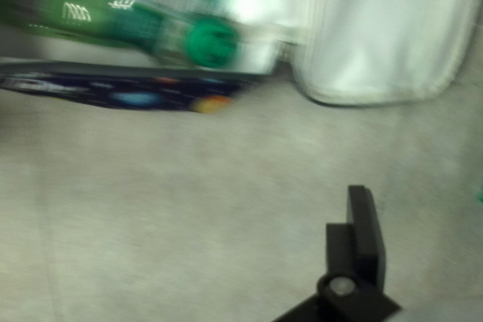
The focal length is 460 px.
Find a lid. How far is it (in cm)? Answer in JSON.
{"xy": [212, 38], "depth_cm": 29.5}
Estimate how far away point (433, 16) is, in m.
0.383
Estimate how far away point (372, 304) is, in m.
0.102
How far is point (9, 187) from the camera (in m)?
0.342
